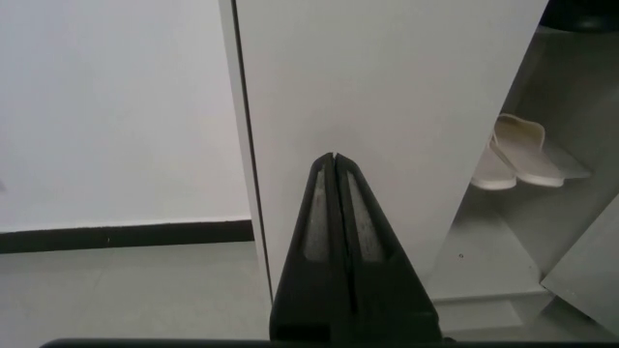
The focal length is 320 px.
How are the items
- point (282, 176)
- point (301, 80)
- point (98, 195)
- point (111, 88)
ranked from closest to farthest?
point (301, 80), point (282, 176), point (111, 88), point (98, 195)

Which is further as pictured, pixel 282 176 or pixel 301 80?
pixel 282 176

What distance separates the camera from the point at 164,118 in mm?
531

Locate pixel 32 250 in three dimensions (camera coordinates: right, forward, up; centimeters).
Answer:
(-61.2, 69.6, -16.1)

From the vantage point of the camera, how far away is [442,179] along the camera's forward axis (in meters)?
0.314

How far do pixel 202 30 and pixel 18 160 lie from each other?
16.81 inches

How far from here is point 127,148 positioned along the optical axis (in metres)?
0.562

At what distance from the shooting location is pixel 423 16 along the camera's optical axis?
21.4 centimetres

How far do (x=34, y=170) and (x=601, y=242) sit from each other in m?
0.899

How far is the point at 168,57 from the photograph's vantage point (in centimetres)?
47.0

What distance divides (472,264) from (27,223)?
87.7 centimetres

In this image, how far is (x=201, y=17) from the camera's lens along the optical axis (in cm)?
44.0

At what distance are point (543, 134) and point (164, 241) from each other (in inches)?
28.68

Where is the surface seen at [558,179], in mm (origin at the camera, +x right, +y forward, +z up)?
(304, 383, -2)

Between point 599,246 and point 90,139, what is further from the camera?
point 90,139

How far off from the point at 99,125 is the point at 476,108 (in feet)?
1.844

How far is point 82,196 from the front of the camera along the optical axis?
2.044ft

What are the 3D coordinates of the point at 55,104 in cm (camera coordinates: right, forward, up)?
(-40.7, 50.5, 11.8)

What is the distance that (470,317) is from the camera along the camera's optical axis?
0.584 metres

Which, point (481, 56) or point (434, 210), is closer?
point (481, 56)

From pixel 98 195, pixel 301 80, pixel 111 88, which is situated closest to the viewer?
pixel 301 80

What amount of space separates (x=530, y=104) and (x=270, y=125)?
50.4cm

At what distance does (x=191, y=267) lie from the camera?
675 millimetres
